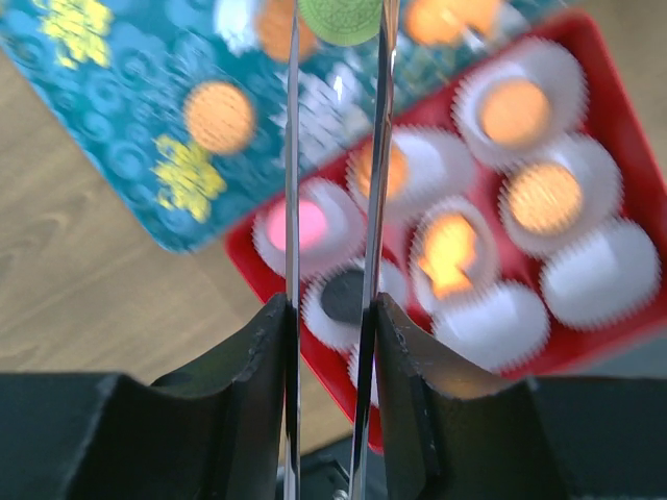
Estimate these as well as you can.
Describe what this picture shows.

A gripper holds a round green piece above a blue patterned mat and a red box with white paper cups, some holding colourful cookie-like pieces, on a wood-look surface.

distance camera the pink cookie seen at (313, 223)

29.9 centimetres

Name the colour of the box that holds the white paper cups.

Red

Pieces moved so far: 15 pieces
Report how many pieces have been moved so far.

So far, 15 pieces have been moved.

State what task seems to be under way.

A gripper seems to be moving cookie-like pieces between a patterned mat and a box of paper cups.

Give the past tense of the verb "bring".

The past tense of "bring" is "brought".

